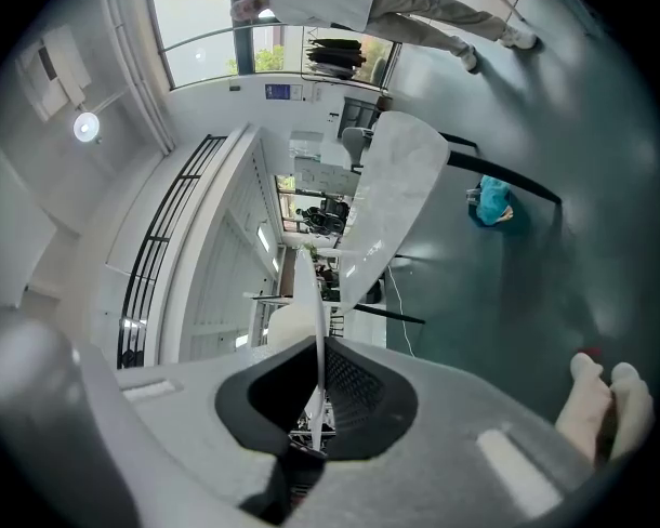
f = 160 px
the spot at pixel 224,160 distance to camera	2.2 m
shallower of the spot at pixel 290,135 and the table seen at 397,200	The table seen at 397,200
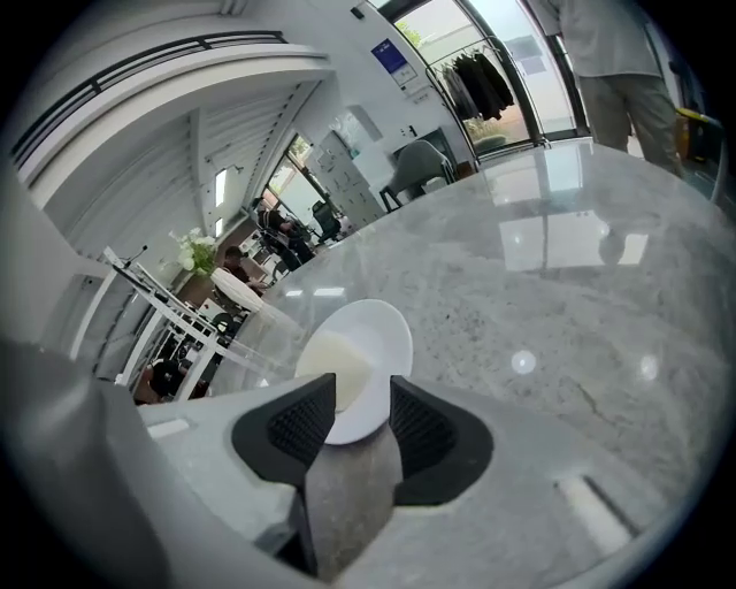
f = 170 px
the spot at pixel 488,186 distance to camera	0.2 m
shallower of the spot at pixel 512,287 and the spot at pixel 320,212	The spot at pixel 512,287
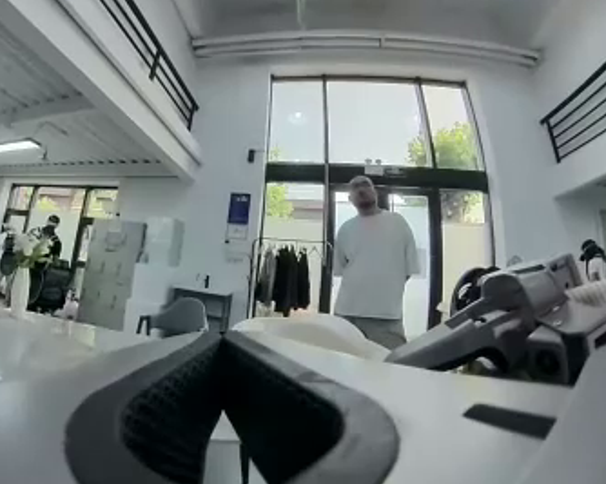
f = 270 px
the table seen at 19,345 distance to camera	0.5 m
shallower of the spot at pixel 104,249 and the spot at pixel 69,77	The spot at pixel 69,77
